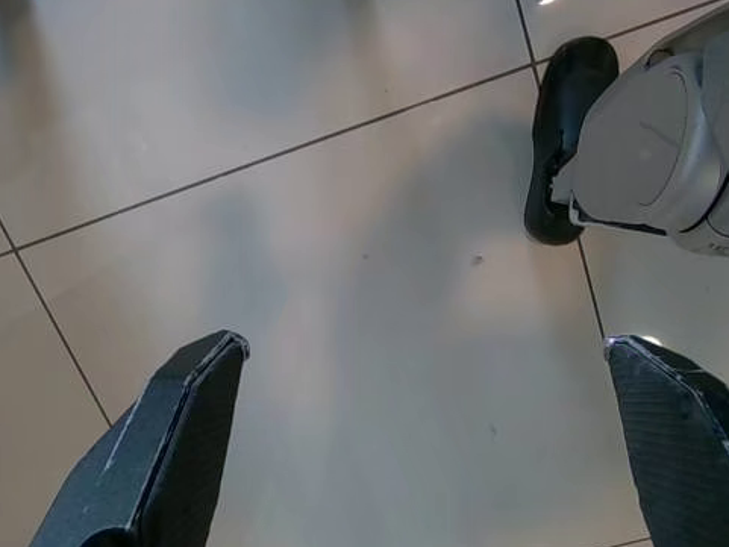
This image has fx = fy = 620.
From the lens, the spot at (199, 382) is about 87 mm away.
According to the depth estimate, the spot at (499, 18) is 556 mm from the camera.
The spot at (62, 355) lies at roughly 710 mm from the camera.
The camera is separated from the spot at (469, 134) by 590 mm.
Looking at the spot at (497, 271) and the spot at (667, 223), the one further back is the spot at (497, 271).
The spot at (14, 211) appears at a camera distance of 666 mm.
